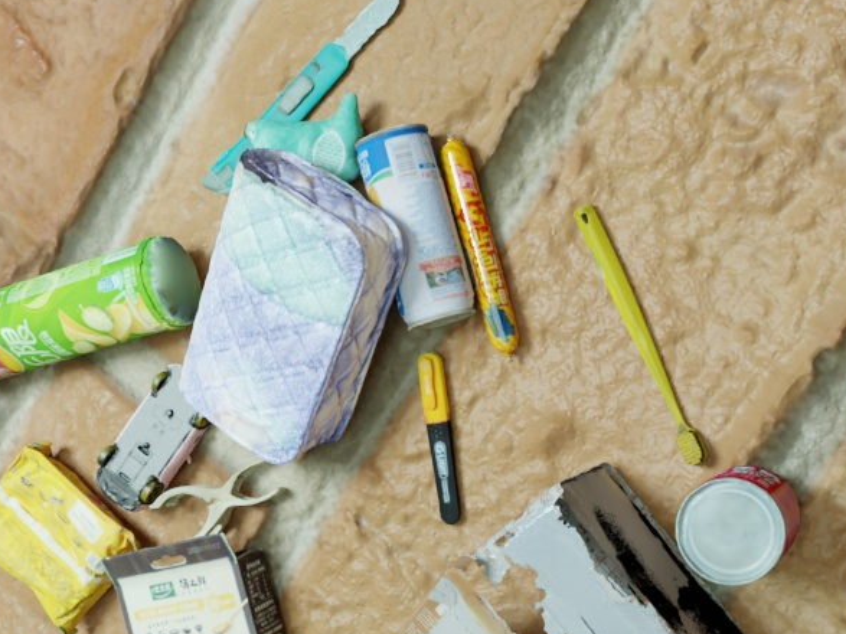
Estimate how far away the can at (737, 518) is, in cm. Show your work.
Opposite edges: (675, 524), (800, 524)
Actual span ~ 7.9 cm
Span in pixels = 800 - 675 = 125 px
Focal length ~ 1320 px
Distance from the camera = focal length * actual span / span in pixels = 1320 * 7.9 / 125 = 83.4 cm
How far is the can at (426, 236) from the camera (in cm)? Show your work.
Opposite edges: (388, 128), (443, 324)
Actual span ~ 14.1 cm
Span in pixels = sqrt((443 - 388)**2 + (324 - 128)**2) = 204 px
Distance from the camera = focal length * actual span / span in pixels = 1320 * 14.1 / 204 = 91.2 cm
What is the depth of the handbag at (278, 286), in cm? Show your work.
Opposite edges: (334, 176), (242, 447)
Actual span ~ 20.0 cm
Span in pixels = sqrt((334 - 242)**2 + (447 - 176)**2) = 286 px
Distance from the camera = focal length * actual span / span in pixels = 1320 * 20.0 / 286 = 92.3 cm
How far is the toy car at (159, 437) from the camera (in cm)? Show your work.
Opposite edges: (182, 367), (96, 484)
Actual span ~ 11.1 cm
Span in pixels = sqrt((182 - 96)**2 + (484 - 367)**2) = 145 px
Distance from the camera = focal length * actual span / span in pixels = 1320 * 11.1 / 145 = 101.0 cm
